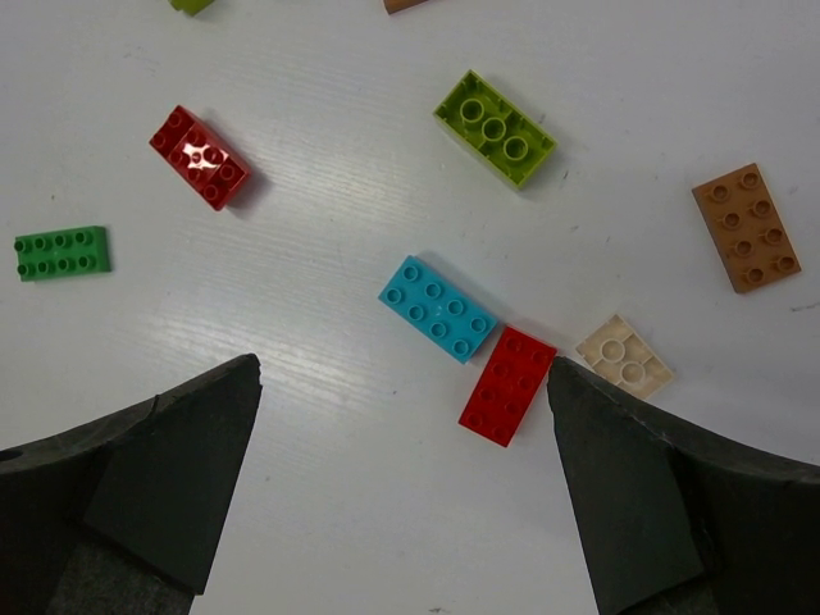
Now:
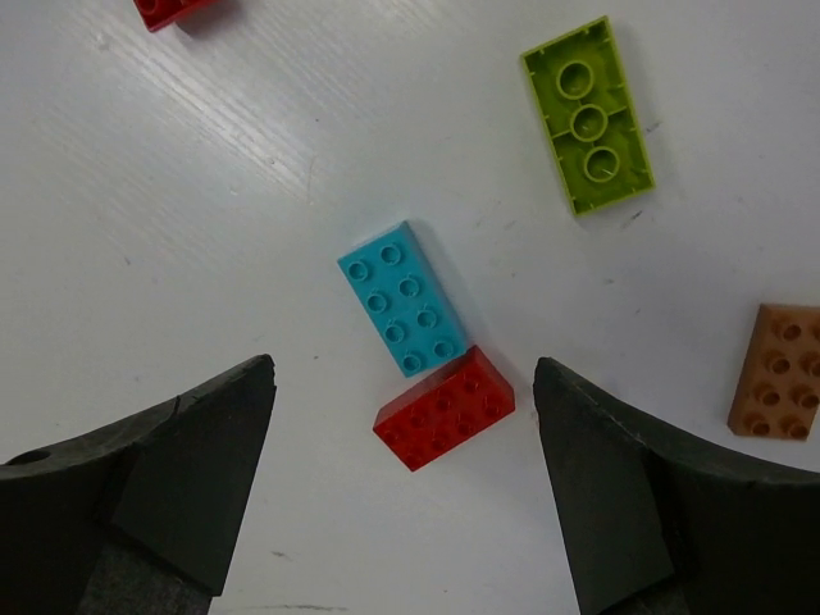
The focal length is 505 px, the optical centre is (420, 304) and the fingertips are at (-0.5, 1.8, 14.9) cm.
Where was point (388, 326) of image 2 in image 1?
[431, 327]
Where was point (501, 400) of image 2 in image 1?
[544, 348]
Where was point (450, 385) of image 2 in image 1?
[498, 352]
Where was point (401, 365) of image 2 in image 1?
[454, 354]
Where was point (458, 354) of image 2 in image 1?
[491, 325]
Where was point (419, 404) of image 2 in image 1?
[482, 379]
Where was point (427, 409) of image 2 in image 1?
[490, 381]
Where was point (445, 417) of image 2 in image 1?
[506, 380]
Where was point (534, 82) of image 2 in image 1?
[449, 124]
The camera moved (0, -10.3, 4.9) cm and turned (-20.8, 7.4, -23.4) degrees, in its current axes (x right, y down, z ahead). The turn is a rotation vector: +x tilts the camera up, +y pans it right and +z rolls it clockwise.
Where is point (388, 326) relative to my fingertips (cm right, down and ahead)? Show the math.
Match in image 1: (431, 327)
Lens distortion: small
With the camera's turn undone = (431, 327) rotated by (20.8, -7.4, 23.4) degrees = (394, 132)
Shift in y = 132 - 326 = -194 px
Pixels from centre = 132 - 304 = -172 px
Depth = (focal length * move down - pixels from centre * move ahead) / shift = (505 * (-10.3) - (-172) * 4.9) / (-194) = (-5201.5 - (-842.8)) / (-194) = -4358.7 / (-194) = 22.5 cm
Right of the camera = (x - centre x) * depth / focal length = (388 - 420) * 22.5 / 505 = -1.4 cm
Down from the camera = (y - centre y) * depth / focal length = (326 - 304) * 22.5 / 505 = 1.0 cm
Offset = (right, down, depth) - fingertips = (-1.4, 1.0, 22.5) - (-0.5, 1.8, 14.9) = (-0.9, -0.8, 7.6) cm
Between the fingers? no
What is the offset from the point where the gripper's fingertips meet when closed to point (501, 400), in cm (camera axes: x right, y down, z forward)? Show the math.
Match in image 1: (544, 348)
Lens distortion: small
With the camera's turn undone = (544, 348) rotated by (20.8, -7.4, 23.4) degrees = (489, 200)
Shift in y = 200 - 400 = -200 px
Pixels from centre = 200 - 304 = -104 px
Depth = (focal length * move down - pixels from centre * move ahead) / shift = (505 * (-10.3) - (-104) * 4.9) / (-200) = (-5201.5 - (-509.6)) / (-200) = -4691.9 / (-200) = 23.5 cm
Right of the camera = (x - centre x) * depth / focal length = (501 - 420) * 23.5 / 505 = 3.8 cm
Down from the camera = (y - centre y) * depth / focal length = (400 - 304) * 23.5 / 505 = 4.5 cm
Offset = (right, down, depth) - fingertips = (3.8, 4.5, 23.5) - (-0.5, 1.8, 14.9) = (4.3, 2.7, 8.6) cm
Between the fingers? no
